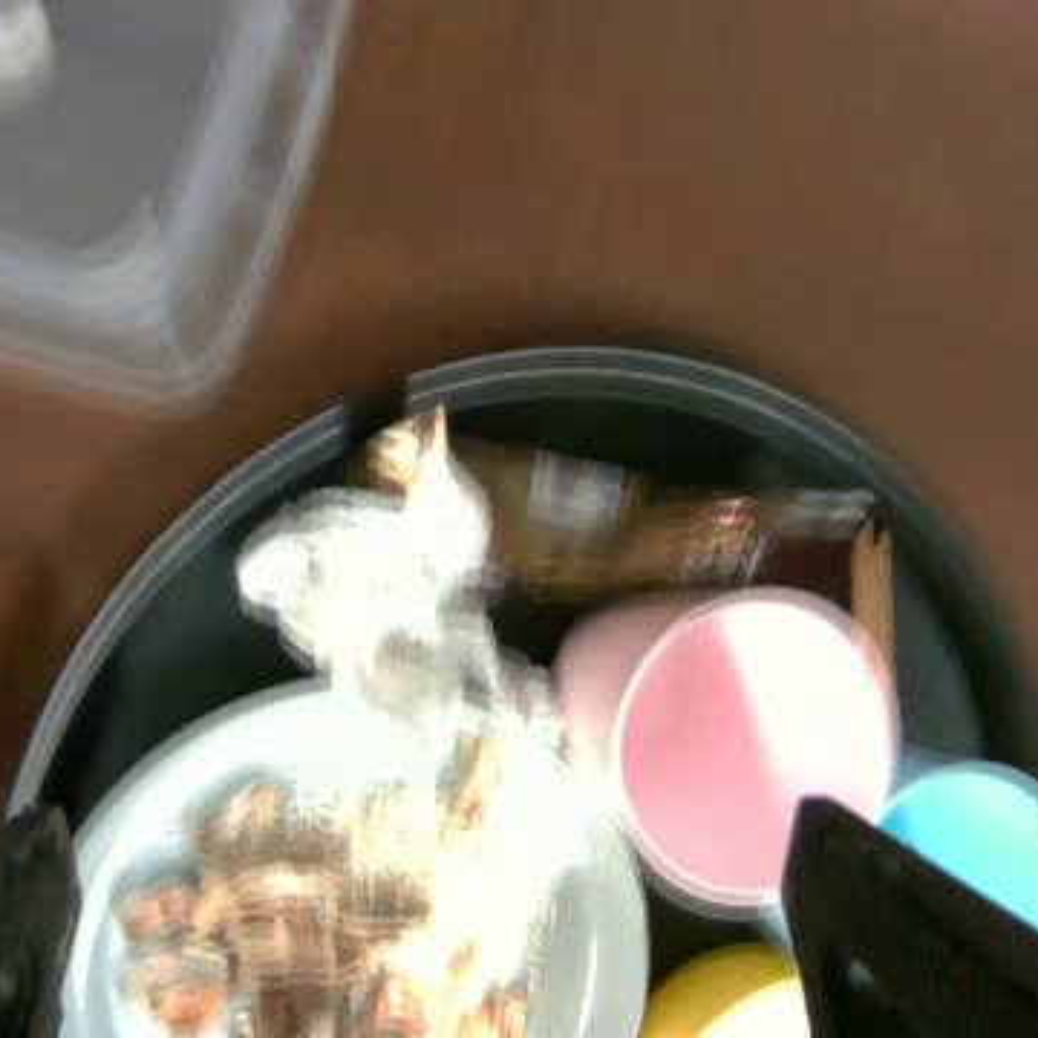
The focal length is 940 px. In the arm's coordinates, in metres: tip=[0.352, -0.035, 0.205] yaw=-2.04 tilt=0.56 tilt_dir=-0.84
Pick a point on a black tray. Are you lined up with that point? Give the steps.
Black tray: at (670, 416)
Going straight down, the gripper lands at: (289, 666)
Error right in the image ≈ 0.122 m
Error up in the image ≈ 0.082 m
Image right, in the arm's axes = (cos(yaw), sin(yaw)) = (cos(-2.04), sin(-2.04)) = (-0.452, -0.892)
Image up, in the arm's axes = (-sin(yaw), cos(yaw)) = (0.892, -0.452)
Move = error right × image right + error up × image up = 0.122 × (-0.452, -0.892) + 0.082 × (0.892, -0.452) = (0.018, -0.146) m
Target = tip + move = (0.352, -0.035) + (0.018, -0.146) = (0.370, -0.181) m
Length of the move = √(0.018² + (-0.146)²) = 0.147 m
Lined up (within 0.02 m)? 0.147 ≥ 0.02, so no
